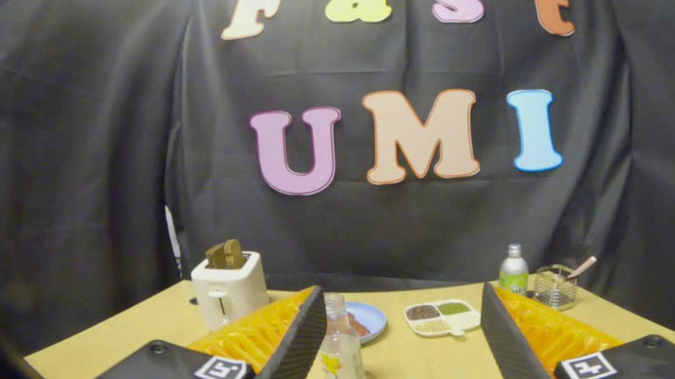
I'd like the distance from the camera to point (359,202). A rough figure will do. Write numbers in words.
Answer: thirty-eight inches
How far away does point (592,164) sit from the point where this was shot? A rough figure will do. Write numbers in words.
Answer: thirty-two inches
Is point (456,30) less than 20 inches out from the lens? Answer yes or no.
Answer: no
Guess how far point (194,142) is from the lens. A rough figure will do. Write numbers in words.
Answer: forty-one inches
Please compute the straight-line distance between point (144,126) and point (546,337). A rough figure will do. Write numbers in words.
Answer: forty-seven inches
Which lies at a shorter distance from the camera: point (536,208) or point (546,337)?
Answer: point (546,337)
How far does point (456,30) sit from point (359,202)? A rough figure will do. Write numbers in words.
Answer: twenty-nine inches
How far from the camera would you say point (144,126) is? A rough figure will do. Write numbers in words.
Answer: thirty-eight inches
